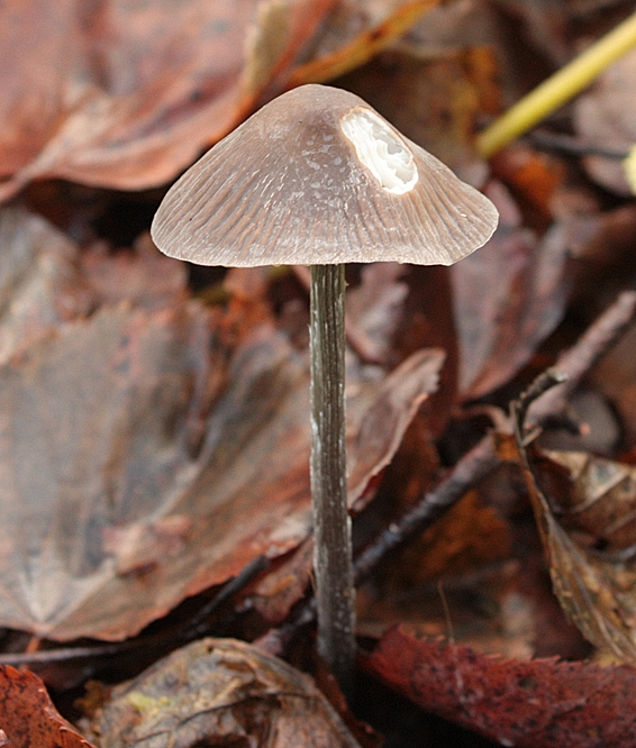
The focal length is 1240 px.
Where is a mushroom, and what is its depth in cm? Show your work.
Pixel: (323, 224)
Edges: (314, 84), (345, 682)
Size in the image = sqrt((345 - 314)^2 + (682 - 84)^2) = 599 px
Real size: about 5.9 cm
Distance = focal length * real size / size in the image = 1240 * 5.9 / 599 = 12.2 cm
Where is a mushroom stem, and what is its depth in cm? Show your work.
Pixel: (330, 473)
Edges: (324, 267), (341, 685)
Size in the image = sqrt((341 - 324)^2 + (685 - 267)^2) = 418 px
Real size: about 4.5 cm
Distance = focal length * real size / size in the image = 1240 * 4.5 / 418 = 13.3 cm
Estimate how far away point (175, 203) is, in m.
0.127
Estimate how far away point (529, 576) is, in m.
0.163
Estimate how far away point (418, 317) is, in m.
0.195
